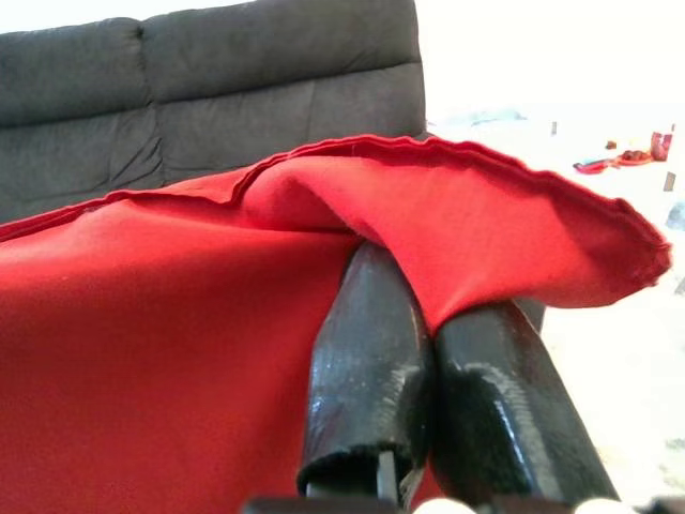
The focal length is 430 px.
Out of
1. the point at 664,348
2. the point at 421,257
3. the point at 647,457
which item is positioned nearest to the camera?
the point at 421,257

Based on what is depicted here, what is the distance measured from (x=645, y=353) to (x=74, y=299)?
50.35 inches

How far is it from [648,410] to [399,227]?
3.740ft

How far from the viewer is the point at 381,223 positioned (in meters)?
0.069

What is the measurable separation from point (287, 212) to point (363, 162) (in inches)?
0.76

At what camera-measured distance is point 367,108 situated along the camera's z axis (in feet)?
3.300

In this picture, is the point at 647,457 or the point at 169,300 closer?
the point at 169,300

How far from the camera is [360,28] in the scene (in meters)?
0.969

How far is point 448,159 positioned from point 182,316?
0.201 feet

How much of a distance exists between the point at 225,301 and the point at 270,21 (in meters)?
1.018

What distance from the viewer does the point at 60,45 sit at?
979 millimetres

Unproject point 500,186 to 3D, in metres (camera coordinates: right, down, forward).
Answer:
(0.025, -0.010, 0.070)

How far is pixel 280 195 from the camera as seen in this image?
87 millimetres

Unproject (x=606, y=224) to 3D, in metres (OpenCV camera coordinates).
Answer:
(0.040, -0.004, 0.066)

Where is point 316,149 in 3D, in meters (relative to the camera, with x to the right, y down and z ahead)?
(-0.006, -0.021, 0.088)

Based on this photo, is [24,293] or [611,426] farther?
[611,426]

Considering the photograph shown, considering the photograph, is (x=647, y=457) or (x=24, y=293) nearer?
(x=24, y=293)

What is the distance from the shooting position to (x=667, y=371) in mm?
1011

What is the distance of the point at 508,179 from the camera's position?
2.74 inches

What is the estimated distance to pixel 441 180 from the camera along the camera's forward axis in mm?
72

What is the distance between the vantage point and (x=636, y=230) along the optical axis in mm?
65

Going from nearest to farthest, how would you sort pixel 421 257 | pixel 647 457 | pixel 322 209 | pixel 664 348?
pixel 421 257
pixel 322 209
pixel 647 457
pixel 664 348
